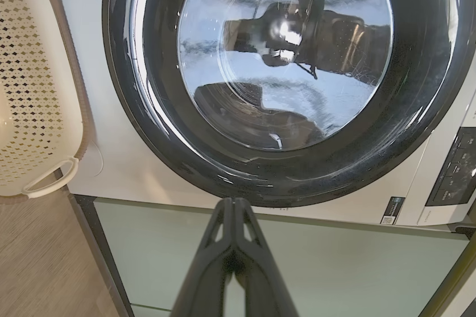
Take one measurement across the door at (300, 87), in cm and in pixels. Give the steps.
Real size ~ 46.9 cm
Edge pixels: (115, 87), (460, 87)
Size in pixels = 460 - 115 = 345 px
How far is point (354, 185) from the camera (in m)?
0.437
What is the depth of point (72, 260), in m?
0.693
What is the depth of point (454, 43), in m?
0.318
